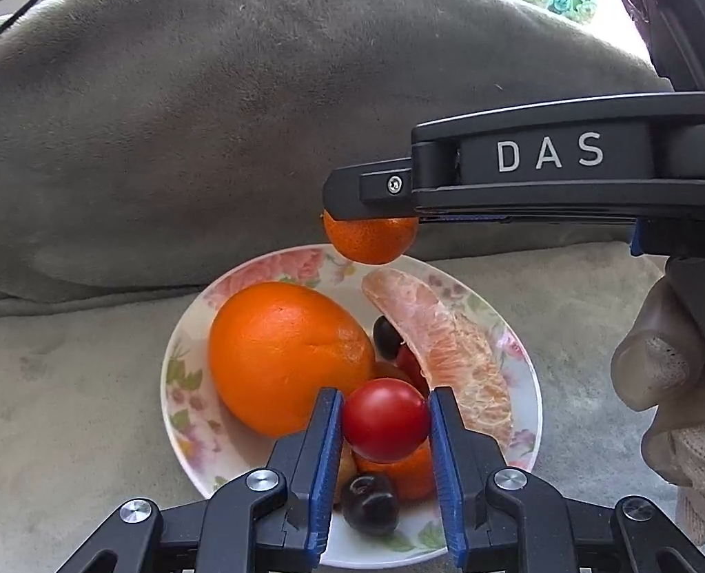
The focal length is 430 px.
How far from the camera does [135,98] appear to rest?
6.11 inches

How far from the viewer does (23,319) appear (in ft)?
0.681

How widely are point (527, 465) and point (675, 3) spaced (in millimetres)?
174

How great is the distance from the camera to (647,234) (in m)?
0.087

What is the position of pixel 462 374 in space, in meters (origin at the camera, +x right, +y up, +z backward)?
(0.044, -0.036, -0.165)

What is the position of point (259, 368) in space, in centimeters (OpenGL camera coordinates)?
(-3.4, -3.0, -15.2)

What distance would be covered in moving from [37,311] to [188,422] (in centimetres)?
15.0

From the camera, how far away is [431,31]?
0.188 meters

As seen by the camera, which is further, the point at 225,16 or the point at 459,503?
the point at 225,16

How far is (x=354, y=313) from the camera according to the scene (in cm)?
24.2

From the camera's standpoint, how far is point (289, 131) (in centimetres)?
19.9

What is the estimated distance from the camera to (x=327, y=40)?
0.173m

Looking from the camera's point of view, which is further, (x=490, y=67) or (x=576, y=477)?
(x=490, y=67)

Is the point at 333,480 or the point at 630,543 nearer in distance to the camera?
the point at 630,543

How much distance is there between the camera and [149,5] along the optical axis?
0.435 ft

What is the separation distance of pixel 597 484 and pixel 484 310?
0.119 meters

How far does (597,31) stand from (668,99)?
0.483 metres

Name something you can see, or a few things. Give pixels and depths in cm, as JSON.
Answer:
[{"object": "red tomato", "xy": [386, 418], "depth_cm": 10.9}, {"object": "flowered plate", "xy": [178, 383], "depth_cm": 17.1}, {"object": "peeled grapefruit wedge", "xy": [444, 347], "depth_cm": 17.0}, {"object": "dark berry", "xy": [369, 509], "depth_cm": 13.2}]
